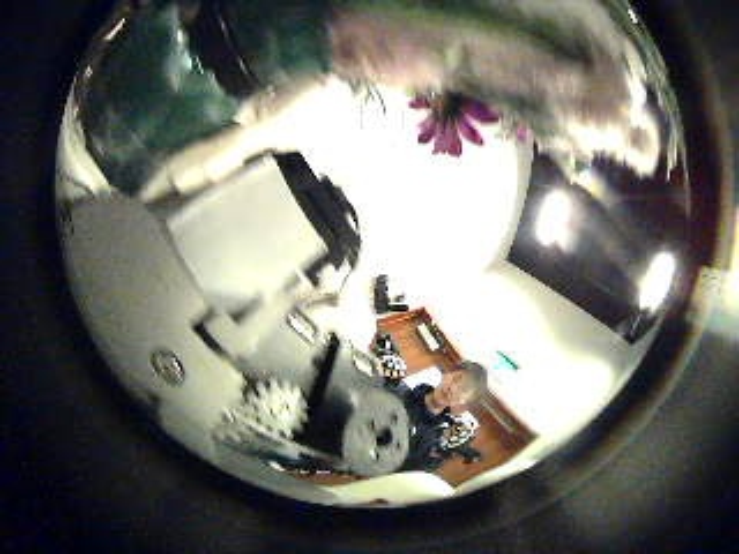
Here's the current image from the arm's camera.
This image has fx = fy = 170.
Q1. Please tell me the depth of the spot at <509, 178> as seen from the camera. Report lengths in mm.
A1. Depth: 1527 millimeters.

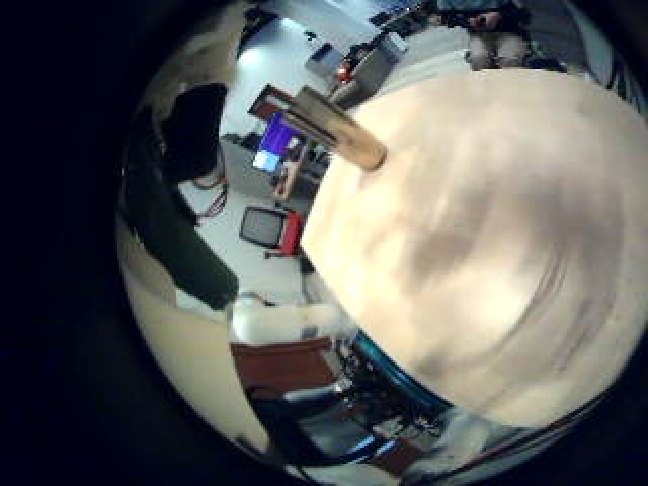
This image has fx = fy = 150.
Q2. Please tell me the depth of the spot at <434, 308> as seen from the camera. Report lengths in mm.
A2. Depth: 233 millimeters.

